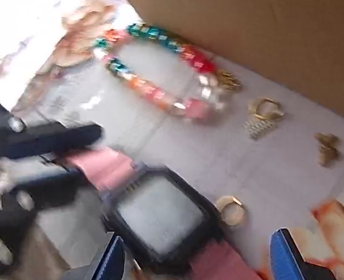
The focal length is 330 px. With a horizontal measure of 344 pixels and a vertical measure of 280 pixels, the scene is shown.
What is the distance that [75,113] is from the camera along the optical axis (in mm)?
265

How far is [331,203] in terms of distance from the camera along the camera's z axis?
157mm

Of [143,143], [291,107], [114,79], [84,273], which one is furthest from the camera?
[114,79]

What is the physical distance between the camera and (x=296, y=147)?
0.585 feet

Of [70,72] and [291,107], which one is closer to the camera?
[291,107]

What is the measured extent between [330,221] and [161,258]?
0.089m

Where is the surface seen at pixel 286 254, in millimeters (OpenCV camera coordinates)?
(34, 34, 90)

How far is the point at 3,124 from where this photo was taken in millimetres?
175

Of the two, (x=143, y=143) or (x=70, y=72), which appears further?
(x=70, y=72)

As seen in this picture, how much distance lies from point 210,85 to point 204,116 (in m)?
0.024

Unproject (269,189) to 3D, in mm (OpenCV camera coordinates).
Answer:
(54, 27, 176)

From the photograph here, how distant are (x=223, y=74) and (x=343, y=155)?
9.4 centimetres

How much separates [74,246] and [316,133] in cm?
17.4

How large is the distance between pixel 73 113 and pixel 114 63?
5.4 centimetres

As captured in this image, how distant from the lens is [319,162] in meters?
0.169

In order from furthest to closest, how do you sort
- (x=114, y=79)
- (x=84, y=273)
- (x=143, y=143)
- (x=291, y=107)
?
1. (x=114, y=79)
2. (x=143, y=143)
3. (x=291, y=107)
4. (x=84, y=273)

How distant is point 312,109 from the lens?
0.185 meters

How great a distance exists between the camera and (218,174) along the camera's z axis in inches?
7.52

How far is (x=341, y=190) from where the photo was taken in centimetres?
15.8

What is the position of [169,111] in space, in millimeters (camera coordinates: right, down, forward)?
(-2, -19, 224)

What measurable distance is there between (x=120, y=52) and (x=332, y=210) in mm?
206

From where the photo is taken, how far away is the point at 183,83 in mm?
230

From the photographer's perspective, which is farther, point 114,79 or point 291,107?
point 114,79
